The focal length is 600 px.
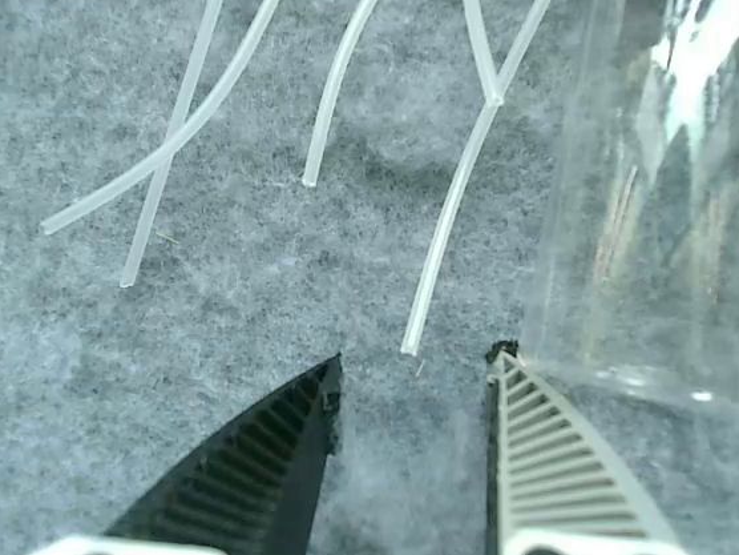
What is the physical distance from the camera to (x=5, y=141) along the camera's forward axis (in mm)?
152

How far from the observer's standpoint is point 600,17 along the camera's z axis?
13.4cm

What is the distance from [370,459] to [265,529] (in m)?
0.049

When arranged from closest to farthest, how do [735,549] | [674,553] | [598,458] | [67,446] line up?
[674,553]
[598,458]
[735,549]
[67,446]

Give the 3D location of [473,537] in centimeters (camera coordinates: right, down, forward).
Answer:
(2.2, 5.6, 13.0)

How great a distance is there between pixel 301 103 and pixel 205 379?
69mm

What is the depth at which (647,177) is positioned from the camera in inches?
5.11

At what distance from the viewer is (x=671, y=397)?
0.416 ft

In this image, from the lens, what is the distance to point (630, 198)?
130 millimetres

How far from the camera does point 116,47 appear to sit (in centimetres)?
14.9

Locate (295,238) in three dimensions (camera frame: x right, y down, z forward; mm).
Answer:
(-17, -9, 140)

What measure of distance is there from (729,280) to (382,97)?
0.084 m

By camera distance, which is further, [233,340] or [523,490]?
[233,340]

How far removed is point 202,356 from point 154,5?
8.7 centimetres

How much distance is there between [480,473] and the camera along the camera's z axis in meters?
0.130

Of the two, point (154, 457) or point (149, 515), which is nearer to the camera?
point (149, 515)

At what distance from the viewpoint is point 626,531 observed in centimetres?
8.1

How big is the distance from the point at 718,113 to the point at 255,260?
105 millimetres

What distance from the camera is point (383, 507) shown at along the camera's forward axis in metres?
0.133

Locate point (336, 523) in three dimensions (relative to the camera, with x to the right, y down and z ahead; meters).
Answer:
(-0.007, 0.055, 0.134)

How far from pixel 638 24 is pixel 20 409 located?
16.9cm

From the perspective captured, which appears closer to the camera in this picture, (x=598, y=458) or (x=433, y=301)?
(x=598, y=458)

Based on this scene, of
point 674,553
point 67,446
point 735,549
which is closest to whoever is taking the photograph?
point 674,553
